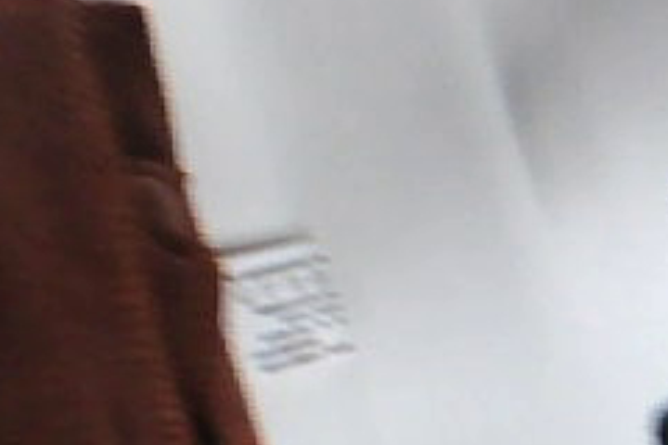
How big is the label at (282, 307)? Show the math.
Real size ≈ 2.5 cm
Edges: (267, 244), (297, 365)
Apparent size = √((297 − 267)² + (365 − 244)²) = 125 px
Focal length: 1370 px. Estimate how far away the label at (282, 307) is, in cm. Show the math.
Distance from the camera = focal length × real size ÷ apparent size = 1370 × 2.5 ÷ 125 = 27.4 cm
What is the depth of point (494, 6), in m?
0.310
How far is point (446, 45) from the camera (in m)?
0.302
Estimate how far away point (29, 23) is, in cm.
24.8
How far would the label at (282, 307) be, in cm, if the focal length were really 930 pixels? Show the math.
Distance from the camera = focal length × real size ÷ apparent size = 930 × 2.5 ÷ 125 = 18.6 cm
